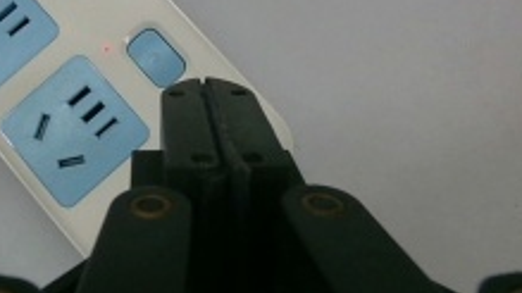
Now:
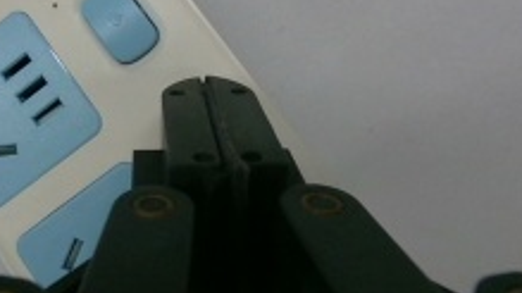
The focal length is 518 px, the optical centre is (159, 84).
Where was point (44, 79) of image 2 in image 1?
[15, 4]
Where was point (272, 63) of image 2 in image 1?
[182, 0]
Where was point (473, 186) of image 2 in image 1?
[330, 72]
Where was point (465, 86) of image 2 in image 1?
[316, 4]
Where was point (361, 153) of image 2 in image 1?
[250, 57]
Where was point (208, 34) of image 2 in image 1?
out of view
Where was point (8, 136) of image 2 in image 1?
out of view
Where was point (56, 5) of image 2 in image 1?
out of view
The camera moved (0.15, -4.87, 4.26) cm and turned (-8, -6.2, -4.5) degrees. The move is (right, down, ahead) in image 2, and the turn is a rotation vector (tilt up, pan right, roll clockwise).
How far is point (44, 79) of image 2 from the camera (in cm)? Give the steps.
In image 1: (15, 4)
Lens distortion: small
Without the rotation = (15, 4) rotated by (8, 6.2, 4.5) degrees = (80, -78)
Parallax in y = -78 - 79 = -157 px
Pixels from centre = -78 - 84 = -162 px
Depth = (focal length · move down - pixels from centre · move ahead) / parallax = (518 · (-4.87) - (-162) · 4.26) / (-157) = (-2522.66 - (-690.12)) / (-157) = -1832.54 / (-157) = 11.7 cm
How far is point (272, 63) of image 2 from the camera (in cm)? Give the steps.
In image 1: (182, 0)
Lens distortion: small
Without the rotation = (182, 0) rotated by (8, 6.2, 4.5) degrees = (250, -73)
Parallax in y = -73 - 63 = -136 px
Pixels from centre = -73 - 84 = -157 px
Depth = (focal length · move down - pixels from centre · move ahead) / parallax = (518 · (-4.87) - (-157) · 4.26) / (-136) = (-2522.66 - (-668.82)) / (-136) = -1853.84 / (-136) = 13.6 cm
